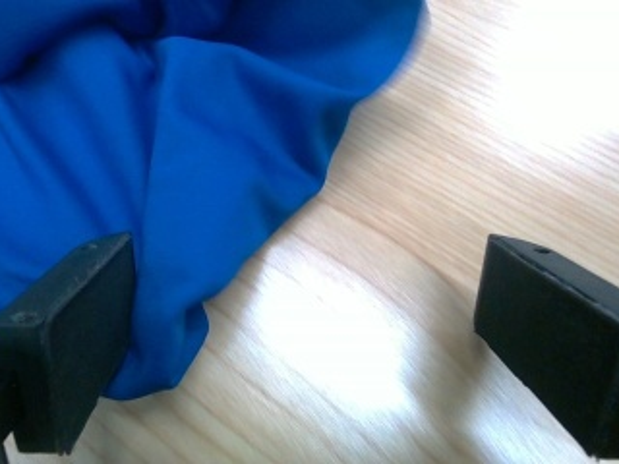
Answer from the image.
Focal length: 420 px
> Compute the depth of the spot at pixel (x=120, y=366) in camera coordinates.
About 0.079 meters
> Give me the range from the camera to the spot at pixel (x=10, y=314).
About 0.056 meters
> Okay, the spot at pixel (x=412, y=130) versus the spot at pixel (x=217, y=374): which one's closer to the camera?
The spot at pixel (x=217, y=374)
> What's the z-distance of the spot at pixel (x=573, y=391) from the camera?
About 0.070 meters
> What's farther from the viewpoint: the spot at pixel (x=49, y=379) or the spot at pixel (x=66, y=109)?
The spot at pixel (x=66, y=109)
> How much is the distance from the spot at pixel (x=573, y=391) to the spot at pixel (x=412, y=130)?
About 0.084 meters
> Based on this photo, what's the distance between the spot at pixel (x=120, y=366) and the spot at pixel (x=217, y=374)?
About 0.023 meters
